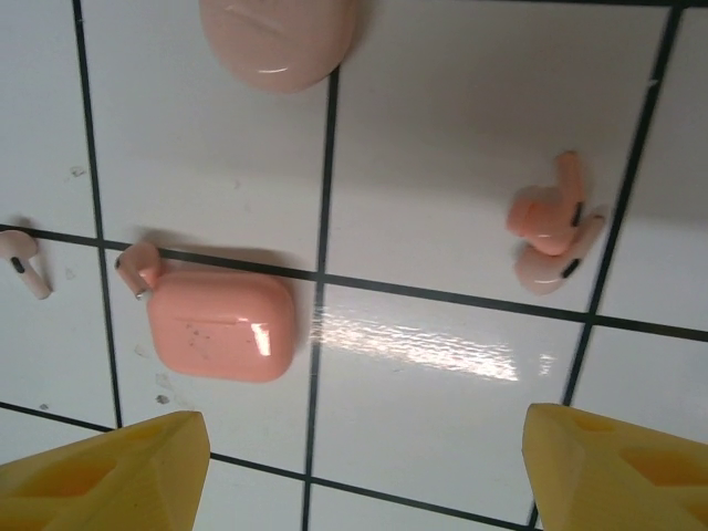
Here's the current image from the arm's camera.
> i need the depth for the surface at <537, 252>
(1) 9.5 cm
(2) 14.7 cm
(2)
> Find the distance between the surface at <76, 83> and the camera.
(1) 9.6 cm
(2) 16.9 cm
(2)
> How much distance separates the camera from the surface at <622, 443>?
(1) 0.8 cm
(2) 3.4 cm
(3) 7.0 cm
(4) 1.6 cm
(3)
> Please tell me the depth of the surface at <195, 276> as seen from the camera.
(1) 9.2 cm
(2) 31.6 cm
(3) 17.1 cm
(3)
